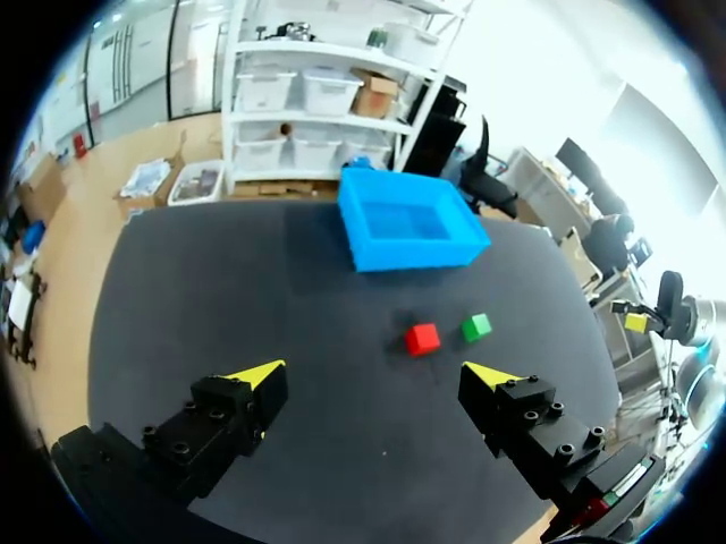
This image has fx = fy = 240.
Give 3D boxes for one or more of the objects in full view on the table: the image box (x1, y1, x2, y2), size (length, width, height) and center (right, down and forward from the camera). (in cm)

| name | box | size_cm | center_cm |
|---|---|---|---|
| red cube | [405, 324, 440, 356] | [3.6, 3.2, 2.7] | [7.4, 8.8, 29.0] |
| green cube | [462, 314, 492, 342] | [3.3, 3.2, 2.8] | [16.8, 8.5, 32.3] |

